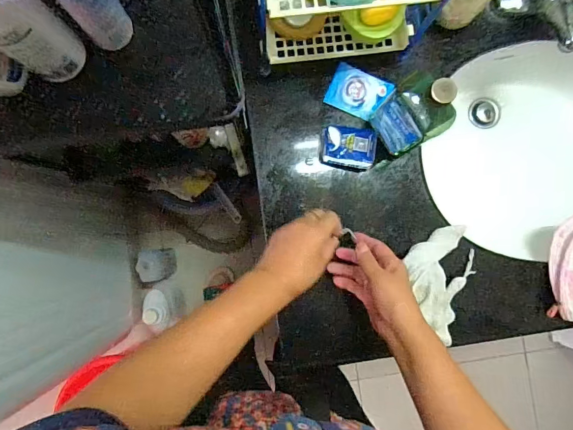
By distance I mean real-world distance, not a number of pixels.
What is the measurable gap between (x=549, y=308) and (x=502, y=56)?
461mm

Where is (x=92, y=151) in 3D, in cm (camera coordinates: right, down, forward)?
(-39.7, -13.0, 76.8)

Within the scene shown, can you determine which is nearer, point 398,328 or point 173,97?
point 398,328

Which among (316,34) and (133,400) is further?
(316,34)

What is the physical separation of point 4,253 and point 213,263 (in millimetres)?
733

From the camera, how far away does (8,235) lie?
2.115 ft

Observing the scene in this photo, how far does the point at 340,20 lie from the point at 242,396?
548 millimetres

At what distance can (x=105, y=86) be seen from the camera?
0.74 metres

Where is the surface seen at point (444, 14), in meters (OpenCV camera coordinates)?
(0.238, -0.301, 0.565)

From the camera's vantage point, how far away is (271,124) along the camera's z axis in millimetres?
584

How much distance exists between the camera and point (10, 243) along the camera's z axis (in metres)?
0.65

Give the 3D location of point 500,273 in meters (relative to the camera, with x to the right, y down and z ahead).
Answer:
(0.335, 0.092, 0.589)

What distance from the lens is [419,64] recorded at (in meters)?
0.61

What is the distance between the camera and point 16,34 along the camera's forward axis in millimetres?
359

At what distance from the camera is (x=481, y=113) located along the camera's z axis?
0.77 meters

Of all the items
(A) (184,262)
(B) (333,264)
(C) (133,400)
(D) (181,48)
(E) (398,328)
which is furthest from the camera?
(A) (184,262)

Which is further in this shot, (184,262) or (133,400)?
(184,262)

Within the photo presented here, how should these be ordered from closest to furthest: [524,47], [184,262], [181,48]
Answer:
1. [524,47]
2. [181,48]
3. [184,262]

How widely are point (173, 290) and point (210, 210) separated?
31.0 cm

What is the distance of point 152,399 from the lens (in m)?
0.32

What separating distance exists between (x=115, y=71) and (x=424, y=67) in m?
0.58

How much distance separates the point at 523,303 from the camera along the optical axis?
589mm

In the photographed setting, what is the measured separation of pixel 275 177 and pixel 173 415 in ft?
1.16
